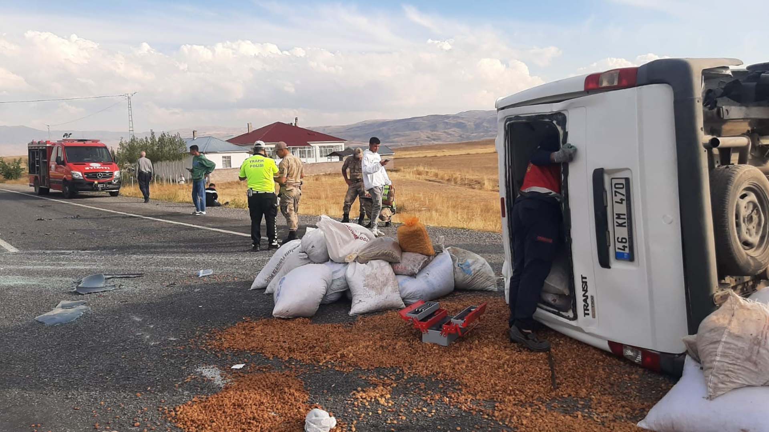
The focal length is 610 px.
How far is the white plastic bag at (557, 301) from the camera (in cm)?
433.2
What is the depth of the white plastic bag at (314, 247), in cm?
620.7
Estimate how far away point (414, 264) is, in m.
5.777
